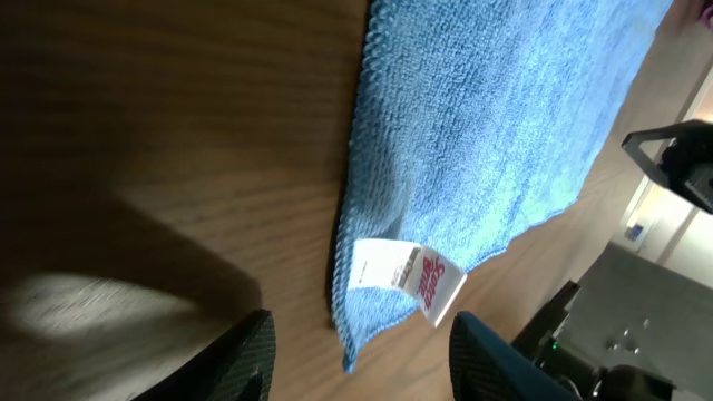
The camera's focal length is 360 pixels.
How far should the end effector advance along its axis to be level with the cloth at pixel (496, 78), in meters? Depth-wise, along the approach, the cloth at pixel (496, 78) lies in front of the fingers by 0.068 m.
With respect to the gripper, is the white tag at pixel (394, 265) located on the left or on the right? To reach the white tag at pixel (394, 265), the hand has to go right.
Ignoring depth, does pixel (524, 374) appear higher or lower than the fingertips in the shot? Pixel (524, 374) is lower in the shot.
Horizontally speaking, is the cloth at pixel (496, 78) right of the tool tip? Yes.
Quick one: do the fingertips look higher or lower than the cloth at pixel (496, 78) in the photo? In the photo, the fingertips appear lower than the cloth at pixel (496, 78).
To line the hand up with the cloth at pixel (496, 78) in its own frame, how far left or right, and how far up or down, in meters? Aligning the claw with the cloth at pixel (496, 78) in gripper coordinates takes 0.051 m to the right and 0.055 m up.
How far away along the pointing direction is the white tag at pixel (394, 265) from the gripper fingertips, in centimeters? Ignoring sideways offset, the white tag at pixel (394, 265) is ahead of the fingertips along the gripper's pointing direction by 2.5 cm.
